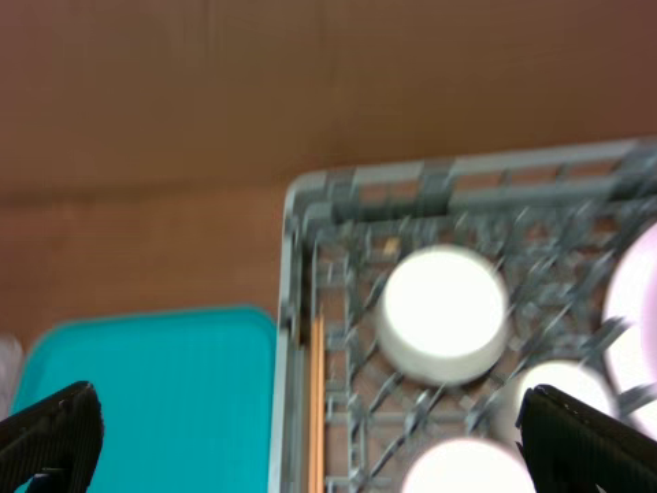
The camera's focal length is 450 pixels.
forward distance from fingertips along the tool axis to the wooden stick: 28 cm.
